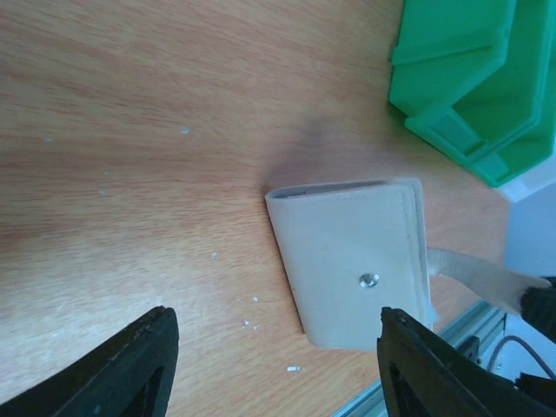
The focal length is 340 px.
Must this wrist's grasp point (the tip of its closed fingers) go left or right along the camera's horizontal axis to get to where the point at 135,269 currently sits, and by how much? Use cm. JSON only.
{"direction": "left", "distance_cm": 5.9}

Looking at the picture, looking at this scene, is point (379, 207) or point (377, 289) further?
point (377, 289)

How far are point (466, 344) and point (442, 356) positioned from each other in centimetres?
50.1

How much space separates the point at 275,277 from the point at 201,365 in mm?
61

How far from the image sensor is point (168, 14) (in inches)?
5.49

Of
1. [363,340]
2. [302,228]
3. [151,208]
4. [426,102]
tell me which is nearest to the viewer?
[151,208]

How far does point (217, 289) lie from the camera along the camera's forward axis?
171 mm

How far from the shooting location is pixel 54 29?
0.113 meters

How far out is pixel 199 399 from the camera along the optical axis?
6.71 inches

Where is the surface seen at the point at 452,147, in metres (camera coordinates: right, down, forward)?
(0.148, -0.049, 0.284)

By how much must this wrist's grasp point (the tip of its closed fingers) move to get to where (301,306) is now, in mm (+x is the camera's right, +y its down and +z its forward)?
(15, 27, 112)

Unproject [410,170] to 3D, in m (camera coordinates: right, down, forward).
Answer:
(0.124, -0.032, 0.310)

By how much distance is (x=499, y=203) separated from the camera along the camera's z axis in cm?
55.2

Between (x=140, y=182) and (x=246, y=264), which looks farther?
(x=246, y=264)

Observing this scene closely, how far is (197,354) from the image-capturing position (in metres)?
0.167

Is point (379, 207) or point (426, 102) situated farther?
point (426, 102)

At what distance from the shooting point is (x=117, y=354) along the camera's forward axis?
68 millimetres

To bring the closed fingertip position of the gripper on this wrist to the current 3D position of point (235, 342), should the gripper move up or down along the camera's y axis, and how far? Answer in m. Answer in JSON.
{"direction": "down", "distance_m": 0.040}

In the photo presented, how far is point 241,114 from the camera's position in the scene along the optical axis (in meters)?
0.171

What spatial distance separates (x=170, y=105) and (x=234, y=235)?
0.070 metres

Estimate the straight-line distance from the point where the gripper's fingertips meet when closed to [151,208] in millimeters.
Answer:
78

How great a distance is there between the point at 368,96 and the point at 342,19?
0.185ft

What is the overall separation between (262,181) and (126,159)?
7.3 cm

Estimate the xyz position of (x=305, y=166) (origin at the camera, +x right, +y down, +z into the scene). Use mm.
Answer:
(18, -24, 208)

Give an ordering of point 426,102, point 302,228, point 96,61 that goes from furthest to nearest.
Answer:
point 426,102
point 302,228
point 96,61

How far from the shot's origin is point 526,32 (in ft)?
0.961

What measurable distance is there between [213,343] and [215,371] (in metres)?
0.016
